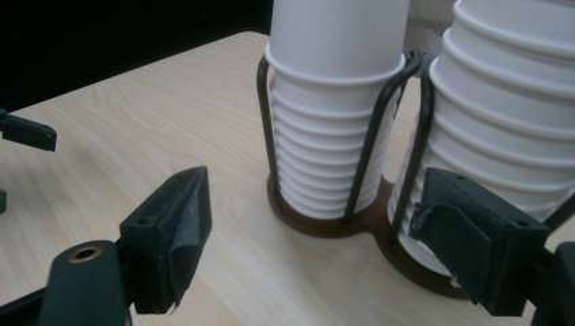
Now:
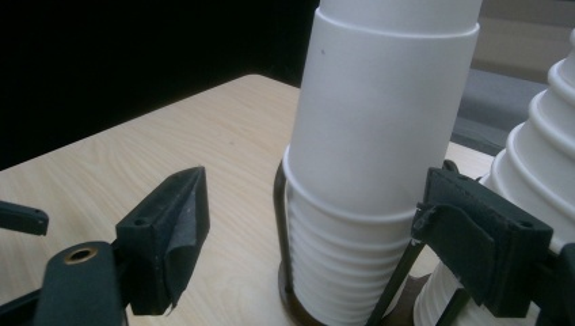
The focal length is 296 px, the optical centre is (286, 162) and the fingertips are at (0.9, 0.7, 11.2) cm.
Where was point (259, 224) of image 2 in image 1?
[250, 148]
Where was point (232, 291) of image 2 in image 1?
[226, 199]
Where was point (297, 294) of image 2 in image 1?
[283, 194]
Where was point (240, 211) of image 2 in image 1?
[234, 140]
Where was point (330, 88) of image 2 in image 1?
out of view
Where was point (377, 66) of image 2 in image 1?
out of view
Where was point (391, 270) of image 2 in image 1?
[357, 158]
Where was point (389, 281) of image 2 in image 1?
[356, 170]
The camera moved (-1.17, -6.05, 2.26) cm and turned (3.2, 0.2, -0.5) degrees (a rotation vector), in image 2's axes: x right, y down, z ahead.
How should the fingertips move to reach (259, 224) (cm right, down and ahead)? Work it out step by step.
Match in image 1: (250, 148)
Lens distortion: small
Without the rotation = (250, 148) rotated by (-3.2, -0.2, 0.5) degrees = (249, 164)
Shift in y = 164 - 224 = -60 px
Pixels from centre = 164 - 162 = 2 px
Depth = (focal length × move down - pixels from centre × move ahead) / shift = (296 × (-6.05) - 2 × 2.26) / (-60) = (-1790.8 - 4.52) / (-60) = -1795.32 / (-60) = 29.9 cm
Right of the camera = (x - centre x) × depth / focal length = (259 - 286) × 29.9 / 296 = -2.7 cm
Down from the camera = (y - centre y) × depth / focal length = (224 - 162) × 29.9 / 296 = 6.3 cm
From the fingertips = (right, down, depth) - fingertips = (-2.7, 6.3, 29.9) - (0.9, 0.7, 11.2) = (-3.6, 5.6, 18.7) cm
Is that point where the fingertips would close? no
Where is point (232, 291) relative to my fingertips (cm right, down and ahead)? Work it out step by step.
Match in image 1: (226, 199)
Lens distortion: small
Without the rotation = (226, 199) rotated by (-3.2, -0.2, 0.5) degrees = (224, 215)
Shift in y = 215 - 291 = -76 px
Pixels from centre = 215 - 162 = 53 px
Depth = (focal length × move down - pixels from centre × move ahead) / shift = (296 × (-6.05) - 53 × 2.26) / (-76) = (-1790.8 - 119.78) / (-76) = -1910.58 / (-76) = 25.1 cm
Right of the camera = (x - centre x) × depth / focal length = (232 - 286) × 25.1 / 296 = -4.6 cm
Down from the camera = (y - centre y) × depth / focal length = (291 - 162) × 25.1 / 296 = 10.9 cm
From the fingertips = (right, down, depth) - fingertips = (-4.6, 10.9, 25.1) - (0.9, 0.7, 11.2) = (-5.5, 10.2, 13.9) cm
Is that point where the fingertips would close? no
